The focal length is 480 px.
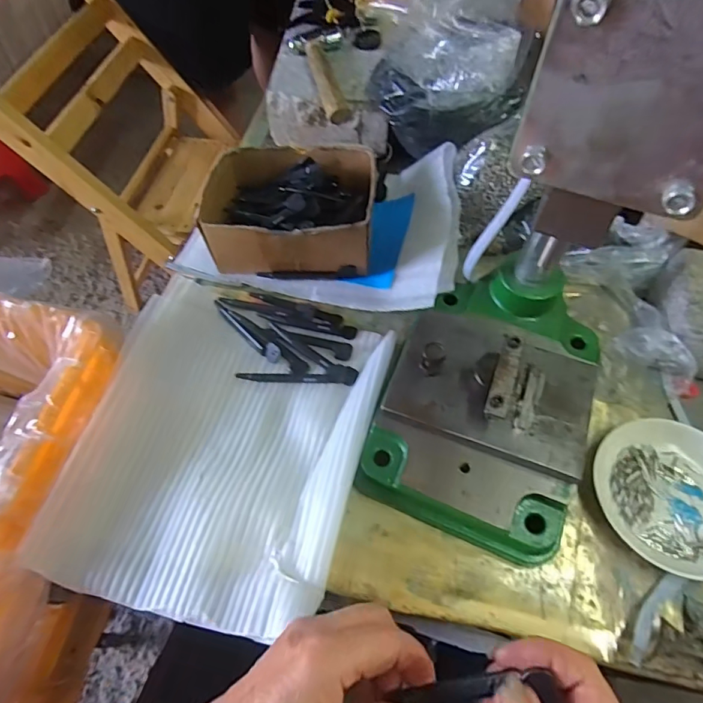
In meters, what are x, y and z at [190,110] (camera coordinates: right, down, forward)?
(-0.325, -0.486, 0.964)

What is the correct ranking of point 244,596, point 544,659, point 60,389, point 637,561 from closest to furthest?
point 544,659 → point 244,596 → point 637,561 → point 60,389

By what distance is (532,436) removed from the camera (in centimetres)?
35.3

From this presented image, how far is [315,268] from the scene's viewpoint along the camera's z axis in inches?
18.66

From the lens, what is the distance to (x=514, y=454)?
0.349 metres

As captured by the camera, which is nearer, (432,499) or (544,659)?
(544,659)

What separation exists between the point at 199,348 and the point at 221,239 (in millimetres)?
104

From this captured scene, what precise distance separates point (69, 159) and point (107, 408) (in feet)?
1.785

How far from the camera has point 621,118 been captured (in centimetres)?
17.1

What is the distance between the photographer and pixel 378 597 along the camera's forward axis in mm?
335

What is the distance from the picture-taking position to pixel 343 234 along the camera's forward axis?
0.429 m

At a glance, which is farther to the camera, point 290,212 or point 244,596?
point 290,212

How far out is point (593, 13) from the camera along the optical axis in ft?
0.487

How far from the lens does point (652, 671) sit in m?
0.335

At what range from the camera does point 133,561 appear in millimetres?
342

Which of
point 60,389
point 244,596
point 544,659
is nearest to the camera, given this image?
point 544,659

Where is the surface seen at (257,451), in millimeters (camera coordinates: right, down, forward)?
(-77, 82, 392)

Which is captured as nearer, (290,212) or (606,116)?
(606,116)

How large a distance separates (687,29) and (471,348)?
264 mm

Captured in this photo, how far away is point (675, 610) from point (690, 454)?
122 millimetres

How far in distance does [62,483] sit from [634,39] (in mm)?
419

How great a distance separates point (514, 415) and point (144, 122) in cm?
147.2

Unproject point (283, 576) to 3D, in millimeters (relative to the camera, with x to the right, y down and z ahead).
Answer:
(-46, 151, 320)
